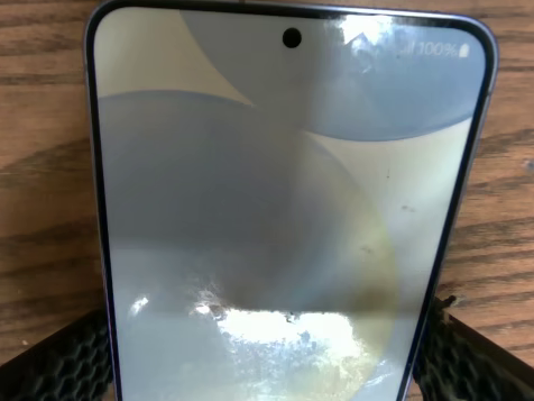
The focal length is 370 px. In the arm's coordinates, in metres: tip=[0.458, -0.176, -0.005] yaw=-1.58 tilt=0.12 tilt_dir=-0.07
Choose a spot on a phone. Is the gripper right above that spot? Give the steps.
Phone: at (287, 115)
Where the gripper would land: (248, 328)
Offset right in the picture ~ 0.007 m
Offset up in the picture ~ 0.056 m
Picture right, in the arm's axes = (cos(yaw), sin(yaw)) = (cos(-1.58), sin(-1.58)) = (-0.009, -1.000)
Picture up, in the arm's axes = (-sin(yaw), cos(yaw)) = (1.000, -0.009)
Move = offset right * picture right + offset up * picture up = 0.007 * (-0.009, -1.000) + 0.056 * (1.000, -0.009) = (0.056, -0.008) m
Target = tip + move = (0.458, -0.176) + (0.056, -0.008) = (0.514, -0.184) m
Length of the move = sqrt(0.056**2 + (-0.008)**2) = 0.057 m
Lined up (within 0.02 m)? 0.057 >= 0.02, so no
